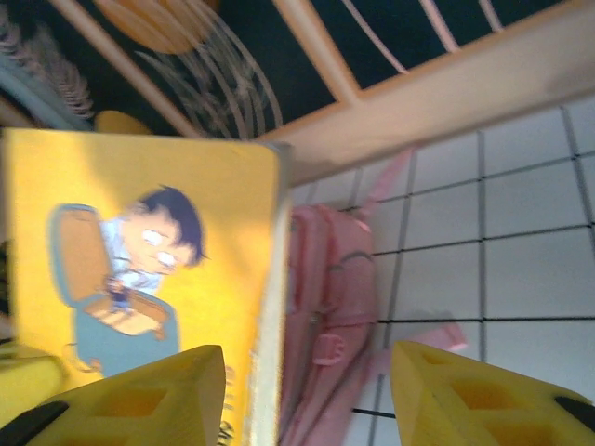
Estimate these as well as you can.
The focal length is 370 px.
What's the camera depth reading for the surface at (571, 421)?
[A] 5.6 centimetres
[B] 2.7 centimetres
[A] 5.6 centimetres
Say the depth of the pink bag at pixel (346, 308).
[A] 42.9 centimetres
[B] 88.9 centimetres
[A] 42.9 centimetres
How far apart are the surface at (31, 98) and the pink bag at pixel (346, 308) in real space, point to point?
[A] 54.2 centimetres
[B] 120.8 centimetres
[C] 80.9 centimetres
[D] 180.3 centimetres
[C] 80.9 centimetres
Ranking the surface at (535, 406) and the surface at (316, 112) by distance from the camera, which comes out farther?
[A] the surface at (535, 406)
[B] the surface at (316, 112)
[B] the surface at (316, 112)
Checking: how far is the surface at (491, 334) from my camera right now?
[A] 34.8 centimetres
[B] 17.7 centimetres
[A] 34.8 centimetres
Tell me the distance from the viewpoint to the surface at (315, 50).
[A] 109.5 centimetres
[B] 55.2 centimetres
[B] 55.2 centimetres
